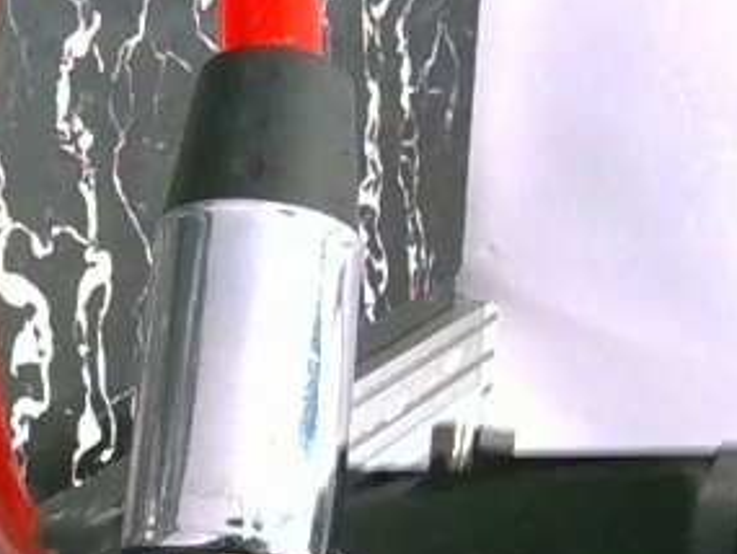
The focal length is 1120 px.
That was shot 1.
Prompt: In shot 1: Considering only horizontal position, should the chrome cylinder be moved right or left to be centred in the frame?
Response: Right.

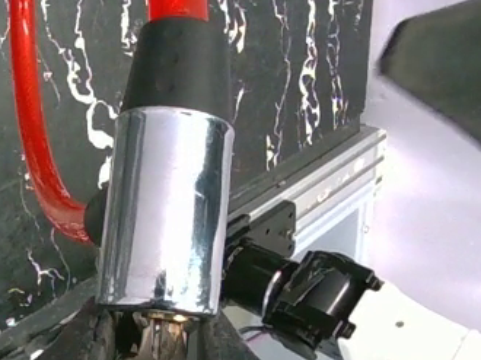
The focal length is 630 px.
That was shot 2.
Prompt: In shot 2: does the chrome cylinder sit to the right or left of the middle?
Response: Left.

